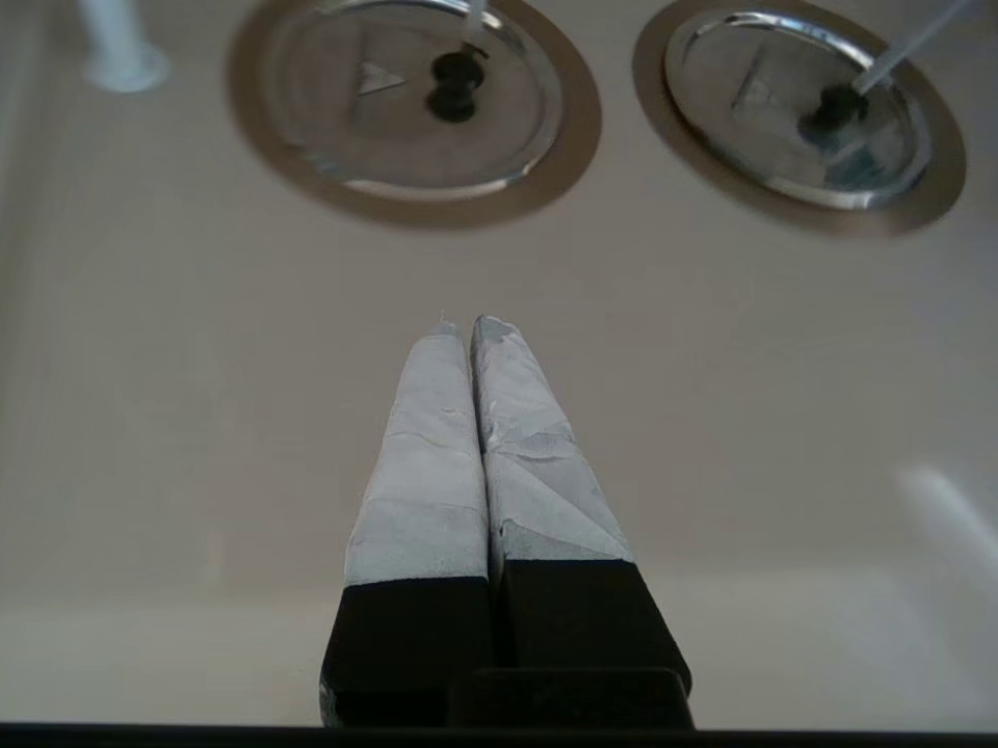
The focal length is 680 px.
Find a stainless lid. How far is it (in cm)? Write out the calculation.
Position in the image: (754, 60)
Endpoints: (669, 40), (922, 174)
Size in the image = sqrt((922 - 669)^2 + (174 - 40)^2) = 286 px
Physical size: about 24.2 cm
Depth = focal length * physical size / size in the image = 680 * 24.2 / 286 = 57.5 cm
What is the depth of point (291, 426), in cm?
41.4
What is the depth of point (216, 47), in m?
0.55
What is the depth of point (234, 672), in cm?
34.6
